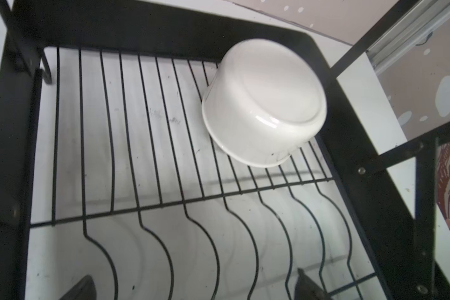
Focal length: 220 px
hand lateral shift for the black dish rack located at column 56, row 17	Left: 4.8in.
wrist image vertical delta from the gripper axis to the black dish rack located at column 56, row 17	Up: 4.3in.
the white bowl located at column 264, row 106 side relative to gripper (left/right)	Right.
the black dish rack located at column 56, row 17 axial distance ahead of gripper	6.4in.
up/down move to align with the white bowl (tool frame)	Up: 1.9in.
